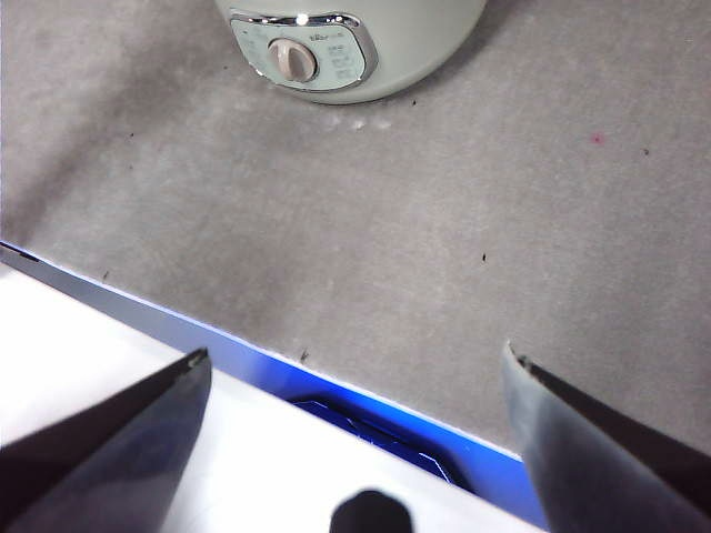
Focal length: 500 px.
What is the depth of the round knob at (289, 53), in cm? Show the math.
Real size ~ 3.7 cm
Opposite edges: (279, 39), (308, 79)
Apparent size = sqrt((308 - 279)**2 + (79 - 39)**2) = 49 px
Depth = focal length * real size / apparent size = 500 * 3.7 / 49 = 37.8 cm
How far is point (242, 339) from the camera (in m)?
0.41
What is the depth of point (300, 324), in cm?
40.4
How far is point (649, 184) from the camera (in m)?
0.38
